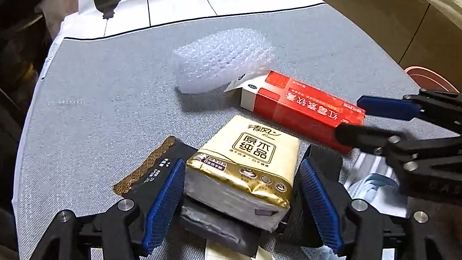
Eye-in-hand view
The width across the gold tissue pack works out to 0.052 meters.
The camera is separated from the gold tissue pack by 0.107 meters.
